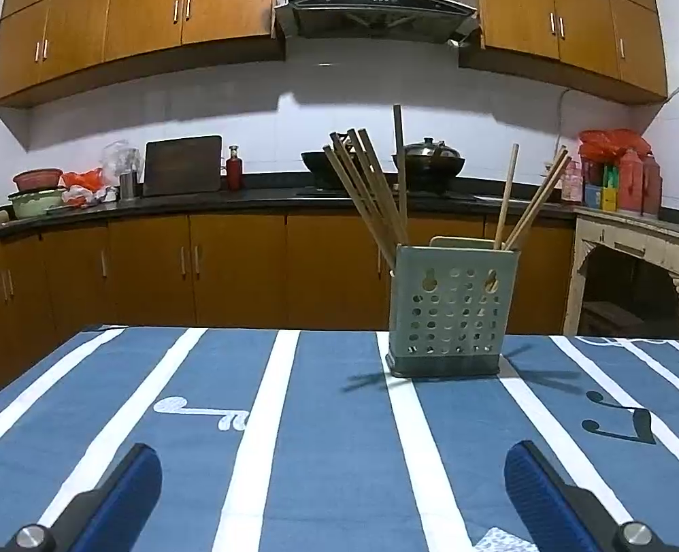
> What's the z-distance of the surface at [381, 531] from the camera, in cm?
22.6 centimeters
> What's the z-distance of the chopsticks at [371, 188] from the camera, in cm?
39.6 centimeters
> What's the z-distance of the green holder at [450, 311] from the camera, in cm?
43.4 centimeters
> What's the z-distance of the surface at [69, 199] from the camera, in cm?
189.1 centimeters
> What's the z-distance of the surface at [490, 527] from the camera, in cm?
22.5 centimeters
> What's the z-distance of the blue table at [323, 433] from the camera, in cm?
33.7 centimeters
> closer to camera: the surface at [255, 153] or the surface at [34, 499]?
the surface at [34, 499]
